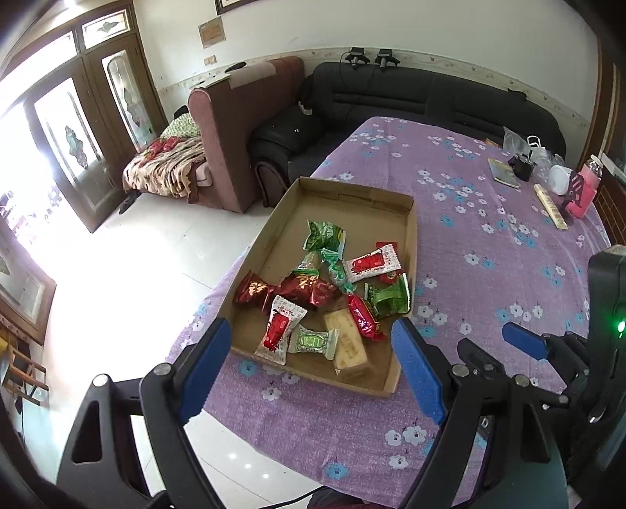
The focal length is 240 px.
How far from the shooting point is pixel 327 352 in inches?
9.34

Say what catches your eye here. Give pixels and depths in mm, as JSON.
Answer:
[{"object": "wrapped snacks", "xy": [321, 293], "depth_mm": 270}, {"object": "cardboard tray", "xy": [409, 219], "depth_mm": 356}]

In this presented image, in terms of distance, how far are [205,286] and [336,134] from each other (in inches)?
48.06

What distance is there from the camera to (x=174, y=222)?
164.9 centimetres

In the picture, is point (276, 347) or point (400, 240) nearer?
point (276, 347)

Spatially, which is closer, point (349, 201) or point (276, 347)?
point (276, 347)

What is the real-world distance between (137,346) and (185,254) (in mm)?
677

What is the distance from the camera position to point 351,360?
9.25 inches

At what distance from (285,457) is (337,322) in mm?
165

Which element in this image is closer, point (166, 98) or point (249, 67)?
point (249, 67)

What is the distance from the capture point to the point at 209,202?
159.1 centimetres

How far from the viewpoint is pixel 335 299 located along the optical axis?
11.21 inches

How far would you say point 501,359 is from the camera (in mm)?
212

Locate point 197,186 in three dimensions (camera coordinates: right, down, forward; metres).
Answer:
(-0.771, -0.487, 1.466)

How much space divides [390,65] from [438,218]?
1.449m

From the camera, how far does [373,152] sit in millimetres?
514

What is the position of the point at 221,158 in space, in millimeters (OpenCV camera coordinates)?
(-501, -562, 1209)

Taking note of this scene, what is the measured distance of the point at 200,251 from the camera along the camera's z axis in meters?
1.424
